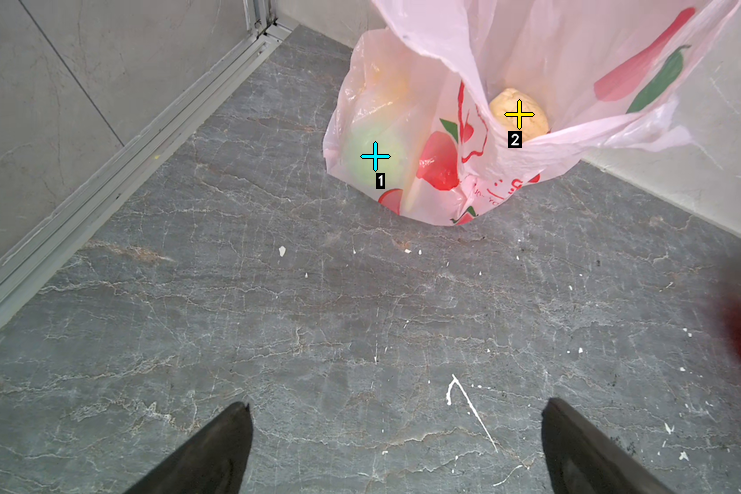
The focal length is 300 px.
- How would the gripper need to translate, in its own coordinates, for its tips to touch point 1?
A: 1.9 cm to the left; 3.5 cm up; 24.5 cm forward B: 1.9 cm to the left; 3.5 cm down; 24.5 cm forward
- A
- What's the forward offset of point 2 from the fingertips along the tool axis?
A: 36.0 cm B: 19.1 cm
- A
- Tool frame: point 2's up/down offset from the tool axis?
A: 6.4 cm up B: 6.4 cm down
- A
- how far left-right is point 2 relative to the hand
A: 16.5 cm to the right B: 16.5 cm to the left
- A
